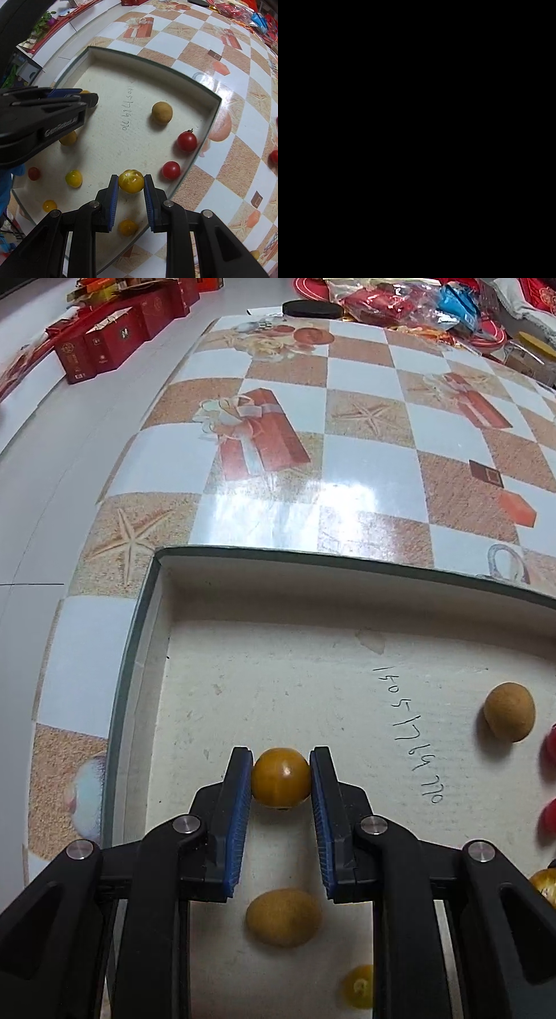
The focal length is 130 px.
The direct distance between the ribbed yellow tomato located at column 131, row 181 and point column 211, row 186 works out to 4 inches.
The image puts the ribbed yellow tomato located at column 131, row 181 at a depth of 4 inches.
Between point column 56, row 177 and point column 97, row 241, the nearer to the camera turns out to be point column 97, row 241.
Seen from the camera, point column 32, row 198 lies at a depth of 6 inches.
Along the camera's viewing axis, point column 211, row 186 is 5 inches out.
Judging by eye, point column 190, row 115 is 6 inches from the camera.
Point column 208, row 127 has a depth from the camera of 5 inches.
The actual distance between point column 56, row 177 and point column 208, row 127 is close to 8 inches.
